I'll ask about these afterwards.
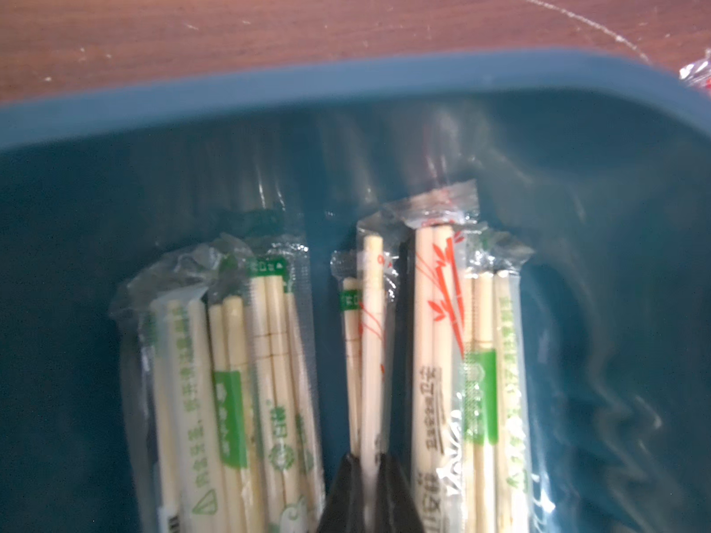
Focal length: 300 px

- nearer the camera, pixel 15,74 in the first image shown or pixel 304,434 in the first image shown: Pixel 304,434 in the first image shown
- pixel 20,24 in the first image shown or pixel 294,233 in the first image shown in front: Pixel 294,233 in the first image shown
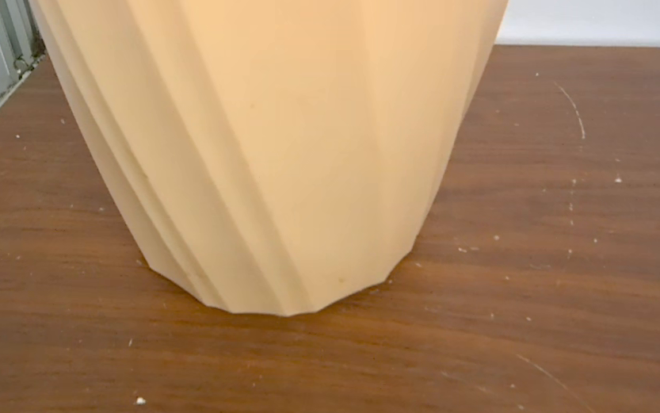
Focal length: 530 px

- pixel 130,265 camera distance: 251mm
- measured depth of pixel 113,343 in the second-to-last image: 86mm
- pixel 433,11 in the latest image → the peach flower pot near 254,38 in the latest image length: 52mm
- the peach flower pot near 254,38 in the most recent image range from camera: 142mm
